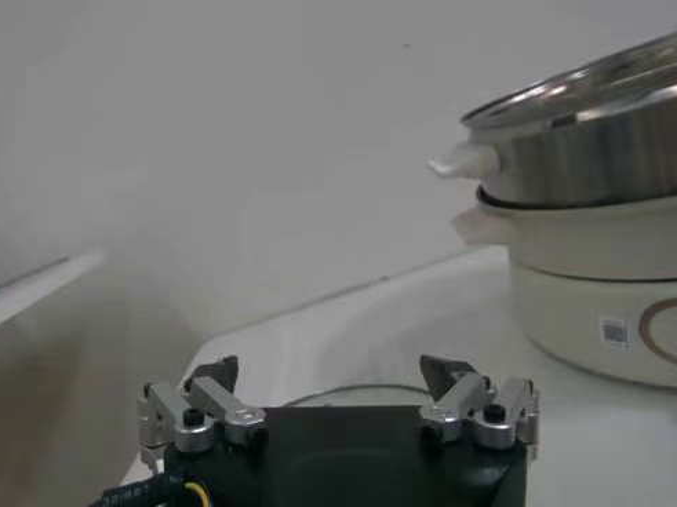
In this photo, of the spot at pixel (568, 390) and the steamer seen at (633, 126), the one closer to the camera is the steamer seen at (633, 126).
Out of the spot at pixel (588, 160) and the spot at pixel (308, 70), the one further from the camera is the spot at pixel (308, 70).
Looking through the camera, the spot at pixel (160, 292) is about 74.5 cm away.
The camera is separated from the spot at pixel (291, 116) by 68.0 cm.
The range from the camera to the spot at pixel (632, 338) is 32.5 cm.
